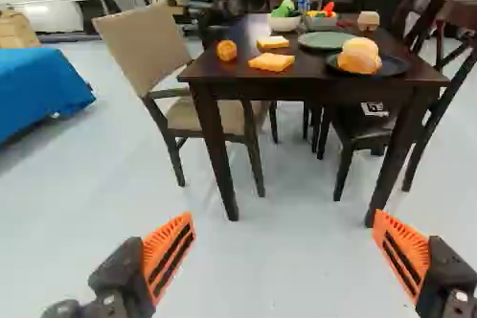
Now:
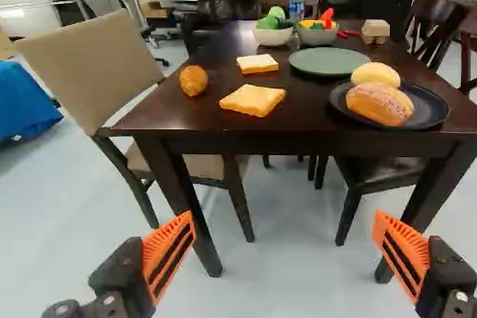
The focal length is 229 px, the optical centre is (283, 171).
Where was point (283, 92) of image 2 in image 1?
[293, 57]
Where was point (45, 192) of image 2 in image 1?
[84, 158]
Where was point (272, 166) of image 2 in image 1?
[280, 141]
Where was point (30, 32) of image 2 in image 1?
[53, 27]
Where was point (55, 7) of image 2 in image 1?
[77, 3]
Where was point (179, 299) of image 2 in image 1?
[205, 234]
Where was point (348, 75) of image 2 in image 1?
[341, 47]
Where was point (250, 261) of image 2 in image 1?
[262, 210]
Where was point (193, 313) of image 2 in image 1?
[217, 244]
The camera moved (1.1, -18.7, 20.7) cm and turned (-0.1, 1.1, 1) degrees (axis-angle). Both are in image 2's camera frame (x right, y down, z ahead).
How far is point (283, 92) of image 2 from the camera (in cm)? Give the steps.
In image 1: (293, 57)
Lens distortion: small
With the camera's turn undone = (293, 57) rotated by (0.1, -1.1, -1) degrees = (287, 56)
Disparity in y = 56 - 92 = -36 px
Pixels from centre = 56 - 171 = -115 px
Depth = (focal length * move down - pixels from centre * move ahead) / disparity = (229 * (-18.7) - (-115) * 20.7) / (-36) = (-4282.3 - (-2380.5)) / (-36) = -1901.8 / (-36) = 52.8 cm
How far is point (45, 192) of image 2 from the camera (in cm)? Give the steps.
In image 1: (84, 158)
Lens distortion: too large to triangulate
Depth by eye ~ 131.7 cm
